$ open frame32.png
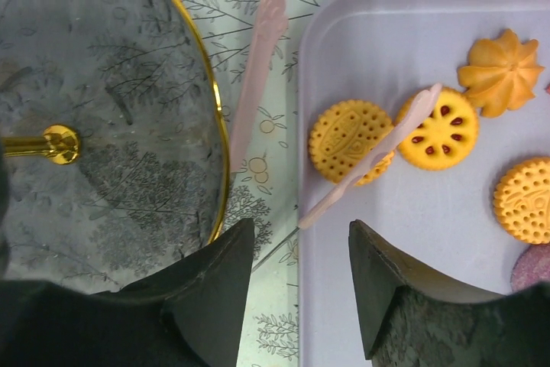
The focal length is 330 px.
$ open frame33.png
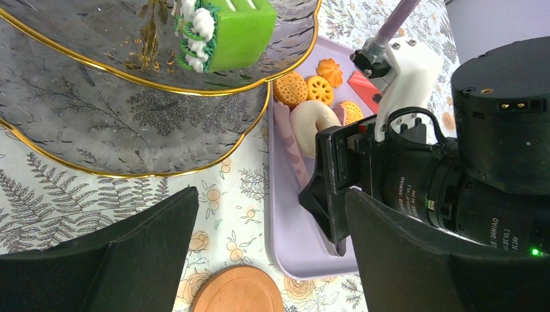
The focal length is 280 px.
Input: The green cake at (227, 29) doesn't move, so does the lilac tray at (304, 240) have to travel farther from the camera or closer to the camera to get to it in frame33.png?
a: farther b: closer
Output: b: closer
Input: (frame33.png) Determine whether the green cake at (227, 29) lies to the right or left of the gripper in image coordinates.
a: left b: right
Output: a: left
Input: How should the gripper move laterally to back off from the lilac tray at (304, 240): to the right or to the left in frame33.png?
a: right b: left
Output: b: left
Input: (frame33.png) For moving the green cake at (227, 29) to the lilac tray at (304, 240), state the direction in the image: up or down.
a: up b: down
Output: b: down
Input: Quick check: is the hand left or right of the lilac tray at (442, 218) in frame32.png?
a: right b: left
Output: b: left
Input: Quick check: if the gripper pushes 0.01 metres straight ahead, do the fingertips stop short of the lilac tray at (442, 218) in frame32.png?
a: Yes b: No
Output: a: Yes
